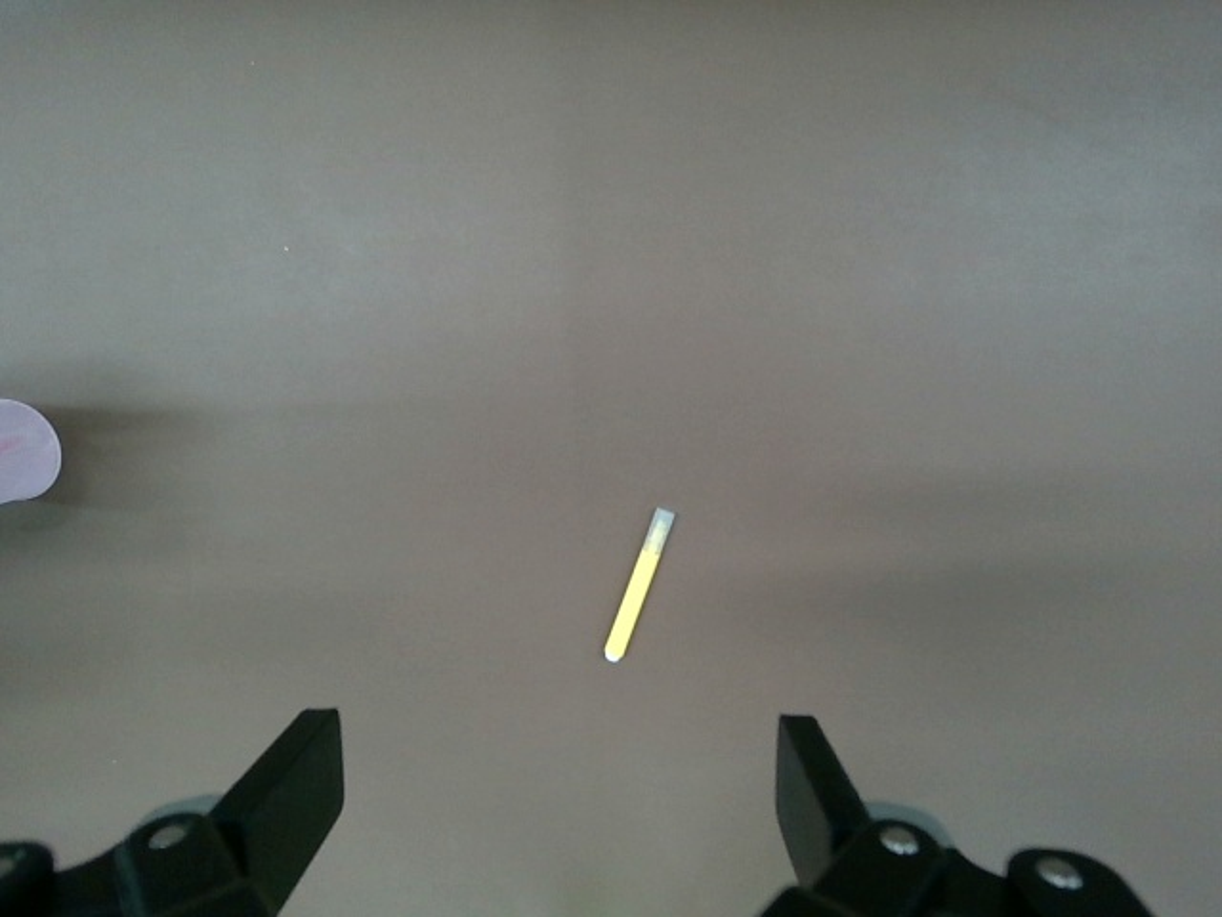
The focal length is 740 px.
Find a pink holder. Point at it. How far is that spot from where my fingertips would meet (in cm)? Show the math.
Where the fingertips would meet: pixel (567, 730), depth ~ 16.4 cm
Pink holder: pixel (23, 451), depth ~ 56.3 cm
Ahead = object depth - fingertip depth = 56.3 - 16.4 = 39.9 cm
Right of the fingertips ~ -44.5 cm
Down from the fingertips ~ -6.7 cm
Distance = sqrt(ahead**2 + right**2 + down**2) = sqrt(39.9**2 + (-44.5)**2 + (-6.7)**2) = 60.1 cm
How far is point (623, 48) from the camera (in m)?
0.535
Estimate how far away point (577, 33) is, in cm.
53.4
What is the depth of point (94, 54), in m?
0.546
